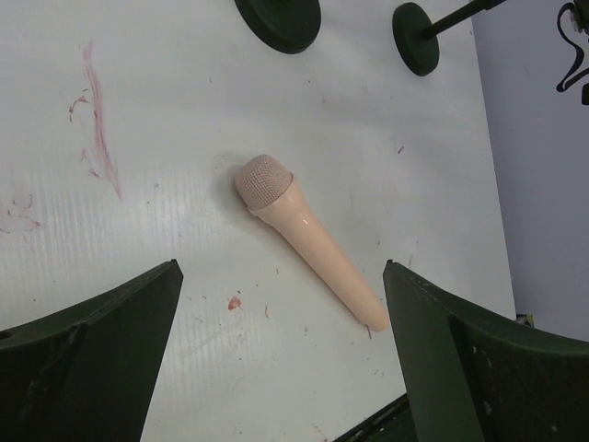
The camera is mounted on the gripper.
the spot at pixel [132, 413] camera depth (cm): 10.7
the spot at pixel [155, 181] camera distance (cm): 27.4
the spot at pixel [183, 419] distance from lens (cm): 26.7
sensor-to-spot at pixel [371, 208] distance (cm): 44.2
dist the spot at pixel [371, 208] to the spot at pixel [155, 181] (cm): 26.1
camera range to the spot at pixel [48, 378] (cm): 7.1
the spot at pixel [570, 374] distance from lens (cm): 4.9
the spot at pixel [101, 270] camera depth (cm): 24.3
